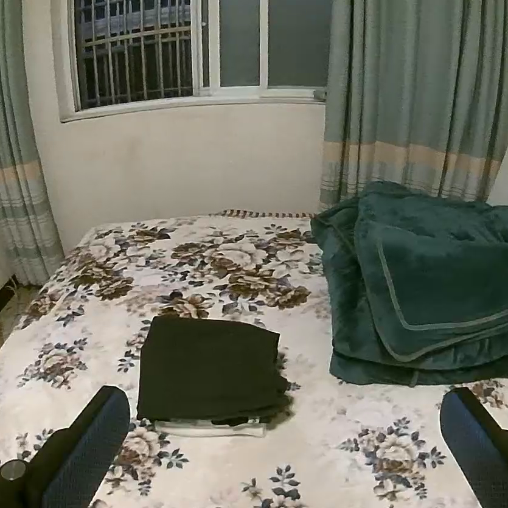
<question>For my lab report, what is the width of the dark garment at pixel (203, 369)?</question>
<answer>0.319 metres.</answer>
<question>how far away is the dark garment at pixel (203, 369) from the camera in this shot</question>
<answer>0.854 metres.</answer>
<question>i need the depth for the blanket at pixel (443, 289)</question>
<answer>0.907 metres.</answer>
